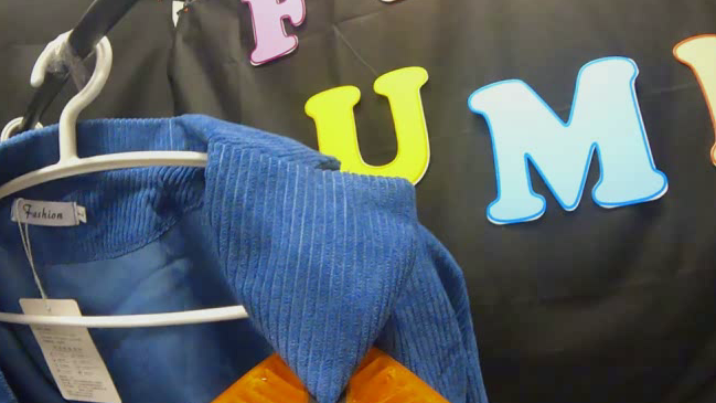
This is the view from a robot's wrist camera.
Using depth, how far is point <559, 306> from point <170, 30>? 155.5 centimetres
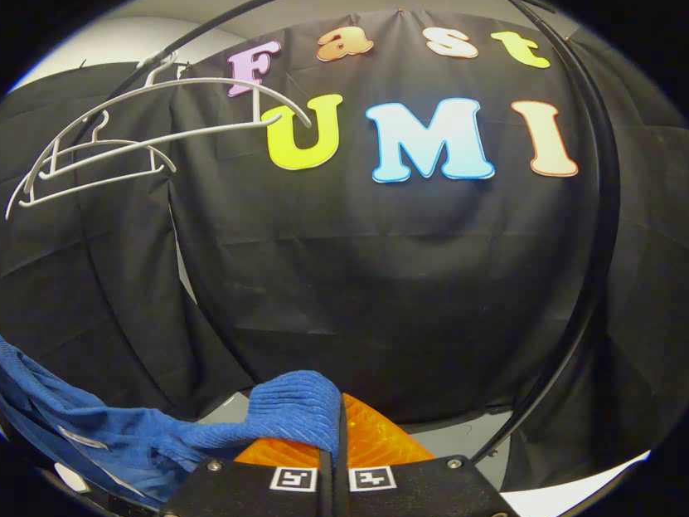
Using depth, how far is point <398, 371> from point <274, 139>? 100.2 centimetres
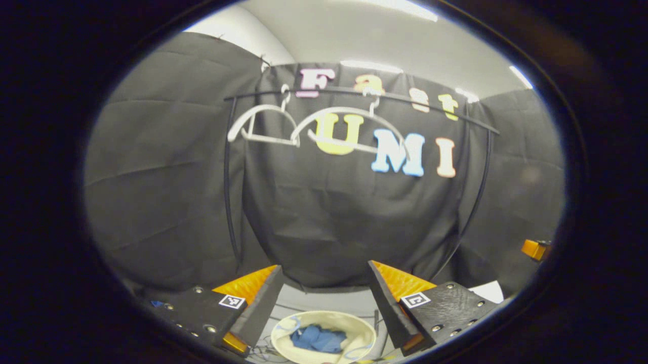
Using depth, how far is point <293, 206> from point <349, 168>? 47.0 centimetres
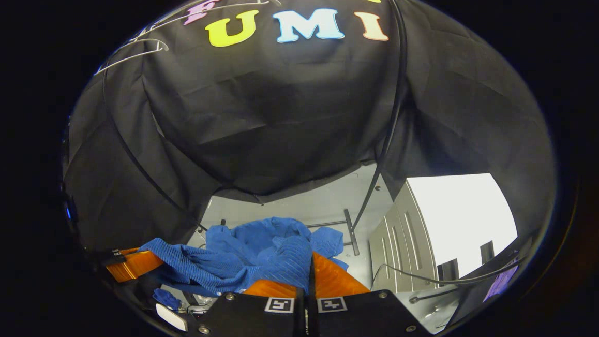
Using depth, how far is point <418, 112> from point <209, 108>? 119.0 centimetres
